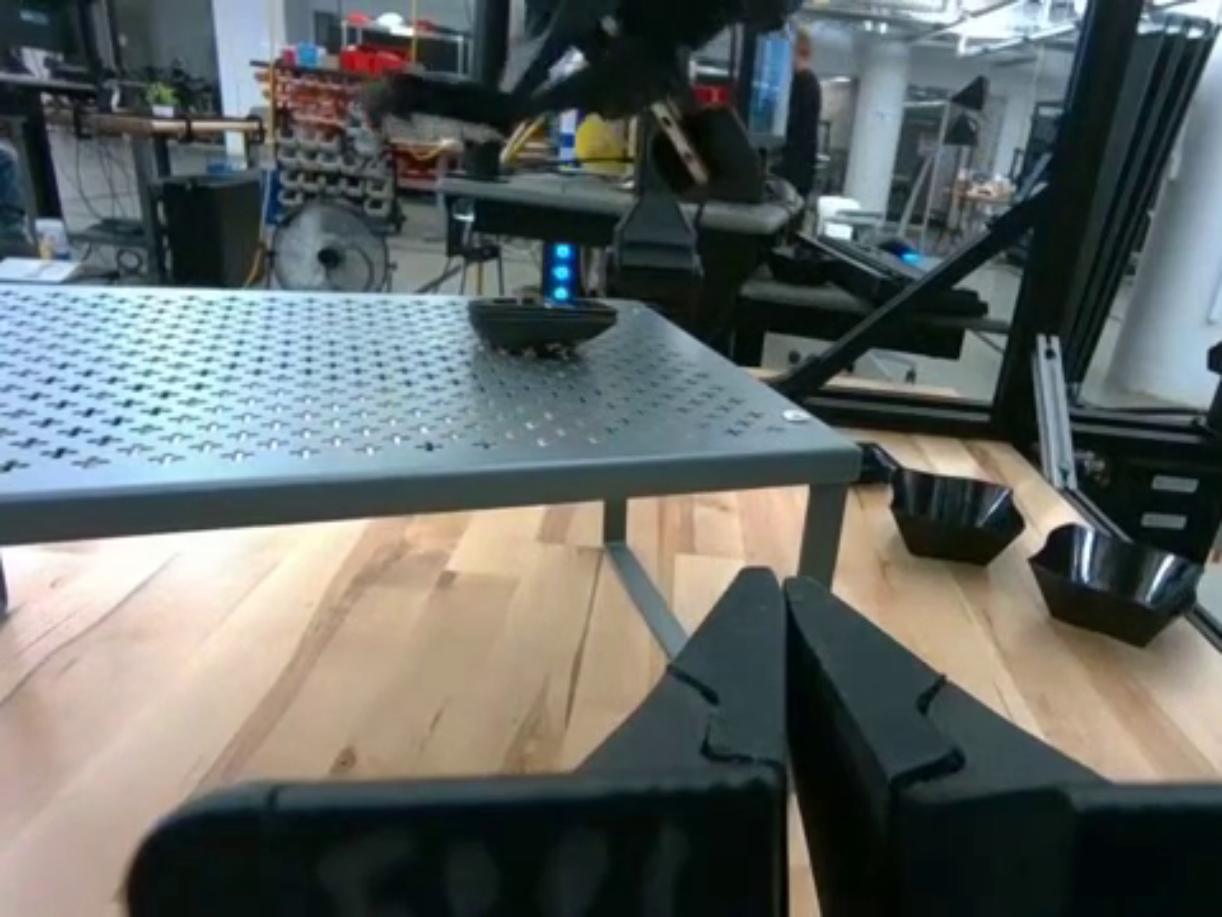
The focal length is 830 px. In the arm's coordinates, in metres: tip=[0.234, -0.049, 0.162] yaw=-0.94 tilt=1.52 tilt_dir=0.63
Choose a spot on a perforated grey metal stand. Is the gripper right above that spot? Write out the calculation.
Perforated grey metal stand: at (115, 411)
Spot straight below the gripper: below the picture
Error right in the picture ≈ -0.181 m
Error up in the picture ≈ 0.129 m
Picture right, in the arm's axes = (cos(yaw), sin(yaw)) = (cos(-0.94), sin(-0.94)) = (0.590, -0.808)
Picture up, in the arm's axes = (-sin(yaw), cos(yaw)) = (0.808, 0.590)
Move = error right · picture right + error up · picture up = -0.181 · (0.590, -0.808) + 0.129 · (0.808, 0.590) = (-0.003, 0.222) m
New position = tip + move = (0.234, -0.049) + (-0.003, 0.222) = (0.231, 0.173) m
Length of the move = √((-0.003)² + 0.222²) = 0.222 m
Lined up (within 0.02 m)? 0.222 ≥ 0.02, so no
